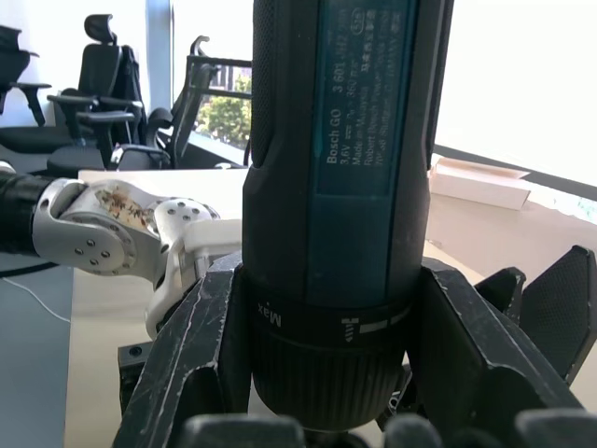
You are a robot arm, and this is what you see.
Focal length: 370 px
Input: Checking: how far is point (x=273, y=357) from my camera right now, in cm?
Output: 7.7 cm.
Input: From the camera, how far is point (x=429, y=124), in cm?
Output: 6.6 cm.
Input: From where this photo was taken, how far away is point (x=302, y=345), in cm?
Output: 7.2 cm.
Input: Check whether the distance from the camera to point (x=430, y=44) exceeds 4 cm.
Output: Yes.
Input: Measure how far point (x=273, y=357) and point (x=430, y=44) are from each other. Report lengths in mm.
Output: 67 mm.
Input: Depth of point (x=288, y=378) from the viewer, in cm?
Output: 7.7 cm.
